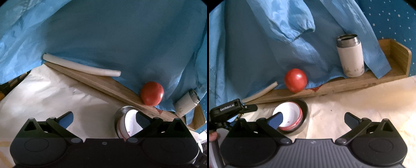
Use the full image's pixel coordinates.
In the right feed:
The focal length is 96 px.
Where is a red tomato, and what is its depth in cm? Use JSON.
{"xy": [295, 80], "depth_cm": 26.6}
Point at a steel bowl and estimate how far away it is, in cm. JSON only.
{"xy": [305, 109], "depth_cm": 26.5}
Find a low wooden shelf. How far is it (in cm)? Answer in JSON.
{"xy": [351, 82], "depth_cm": 24.5}
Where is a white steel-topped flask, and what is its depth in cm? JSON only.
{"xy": [350, 56], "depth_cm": 21.3}
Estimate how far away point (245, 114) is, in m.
0.411
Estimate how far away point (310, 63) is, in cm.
28.7
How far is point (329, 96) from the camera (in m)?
0.307
